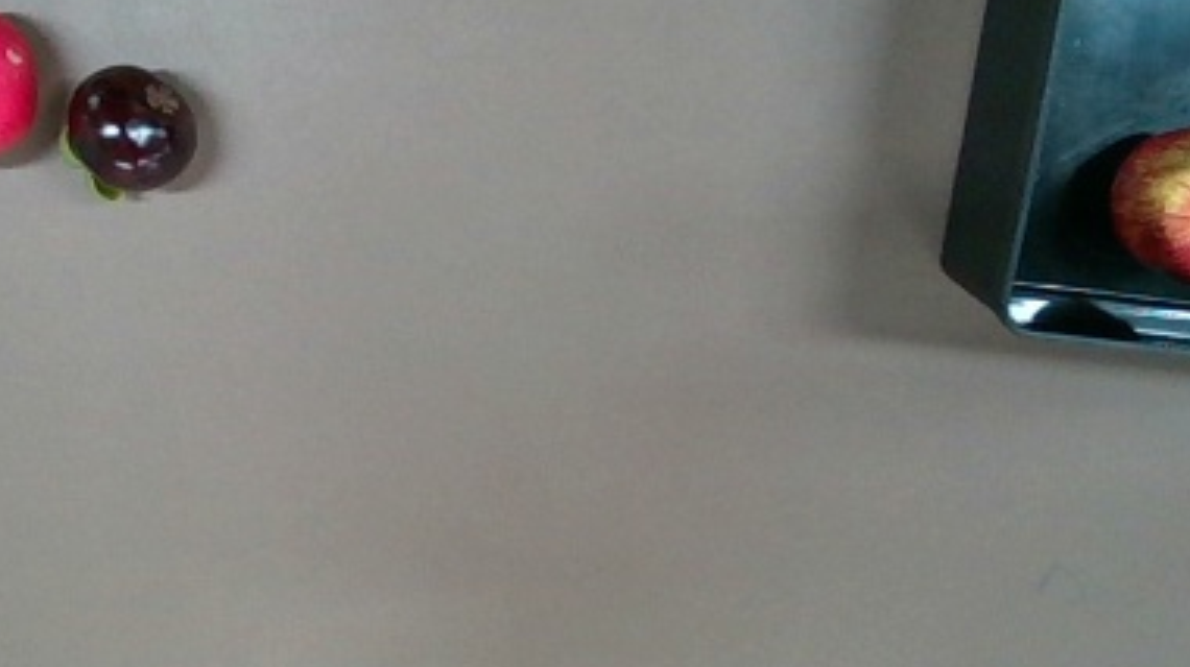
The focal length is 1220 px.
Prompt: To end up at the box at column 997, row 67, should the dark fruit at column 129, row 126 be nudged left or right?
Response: right

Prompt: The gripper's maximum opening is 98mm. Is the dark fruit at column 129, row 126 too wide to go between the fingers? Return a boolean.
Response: false

